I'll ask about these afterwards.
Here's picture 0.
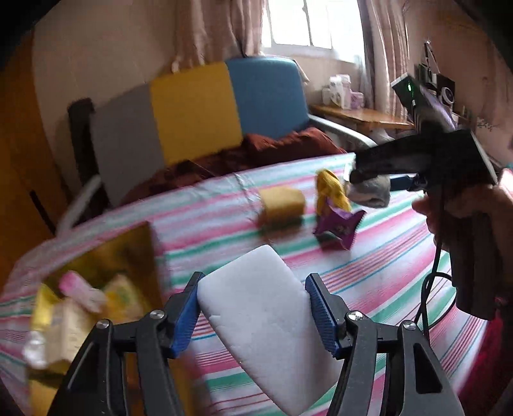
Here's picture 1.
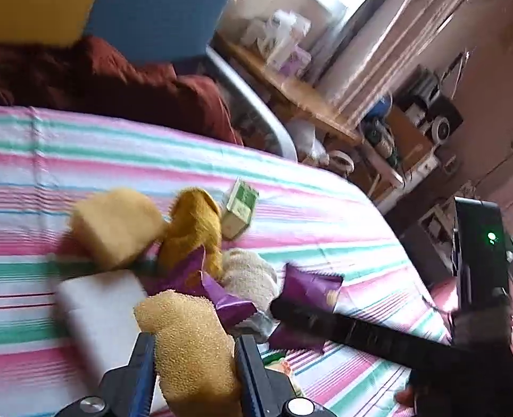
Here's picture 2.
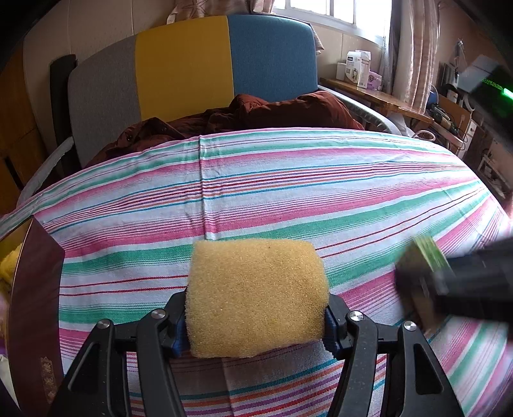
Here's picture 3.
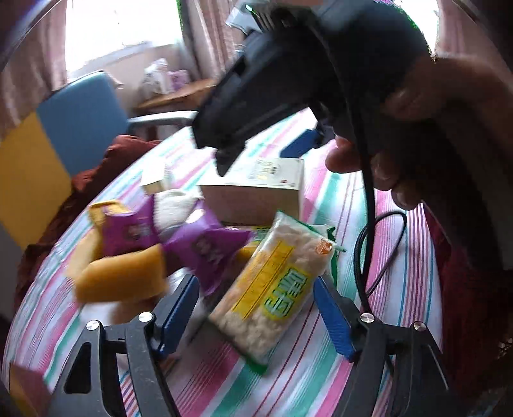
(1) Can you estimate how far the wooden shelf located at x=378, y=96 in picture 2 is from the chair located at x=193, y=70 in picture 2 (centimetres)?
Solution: About 82.2 centimeters, straight-line.
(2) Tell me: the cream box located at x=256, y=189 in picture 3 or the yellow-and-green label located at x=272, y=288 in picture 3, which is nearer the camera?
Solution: The closer one is the yellow-and-green label.
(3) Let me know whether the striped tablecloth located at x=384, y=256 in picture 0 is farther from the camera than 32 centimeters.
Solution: No.
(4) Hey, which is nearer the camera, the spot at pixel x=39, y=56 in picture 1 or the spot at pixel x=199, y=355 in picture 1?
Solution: Pretty sure it's the spot at pixel x=199, y=355 in picture 1.
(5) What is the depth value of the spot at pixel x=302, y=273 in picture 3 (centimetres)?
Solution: That's 12.6 centimeters.
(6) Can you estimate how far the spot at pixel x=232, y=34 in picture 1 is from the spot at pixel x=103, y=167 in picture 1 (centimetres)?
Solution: Straight line: 120.0 centimeters.
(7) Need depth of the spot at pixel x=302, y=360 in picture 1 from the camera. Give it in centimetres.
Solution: The spot at pixel x=302, y=360 in picture 1 sits about 30.0 centimeters away.
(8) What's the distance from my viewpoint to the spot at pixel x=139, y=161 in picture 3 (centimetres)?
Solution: 35.5 centimeters, roughly.
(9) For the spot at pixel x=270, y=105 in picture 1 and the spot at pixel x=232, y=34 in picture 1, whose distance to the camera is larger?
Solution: The farther one is the spot at pixel x=232, y=34 in picture 1.
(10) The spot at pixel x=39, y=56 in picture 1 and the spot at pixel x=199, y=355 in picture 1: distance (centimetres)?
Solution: Straight line: 70.6 centimeters.
